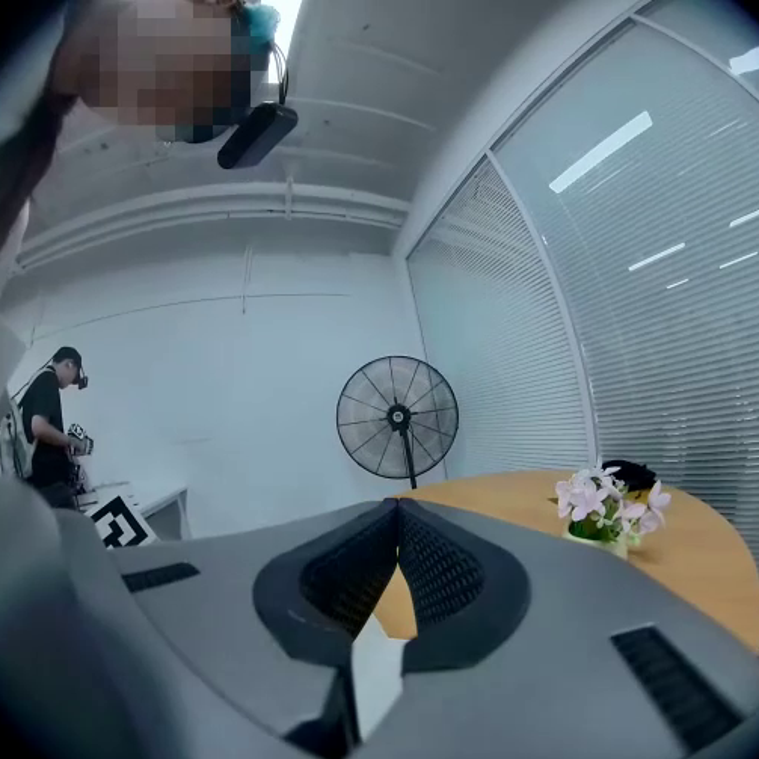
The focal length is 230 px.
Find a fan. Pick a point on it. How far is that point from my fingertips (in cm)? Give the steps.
Where the fingertips would meet: pixel (382, 491), depth: about 10.7 cm
Fan: pixel (396, 406), depth: about 147.8 cm
Ahead = object depth - fingertip depth = 147.8 - 10.7 = 137.1 cm
Right of the fingertips: about 0.1 cm
Down from the fingertips: about 9.0 cm
Distance = sqrt(ahead^2 + right^2 + down^2) = sqrt(137.1^2 + 0.1^2 + 9.0^2) = 137.4 cm
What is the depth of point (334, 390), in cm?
173.3
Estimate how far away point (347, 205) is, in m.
1.65
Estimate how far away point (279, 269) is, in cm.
177.7
